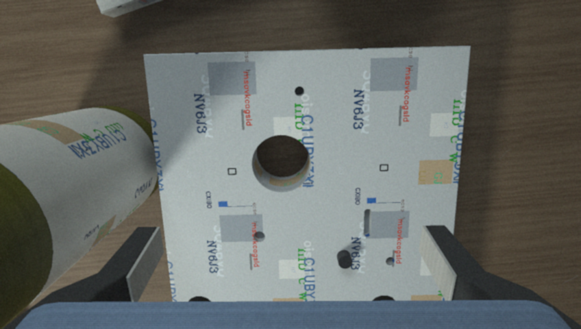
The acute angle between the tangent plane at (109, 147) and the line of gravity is 0°.
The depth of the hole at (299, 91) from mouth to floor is 10mm.
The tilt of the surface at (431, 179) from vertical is 90°.
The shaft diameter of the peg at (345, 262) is 8mm.
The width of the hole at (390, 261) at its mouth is 5mm.
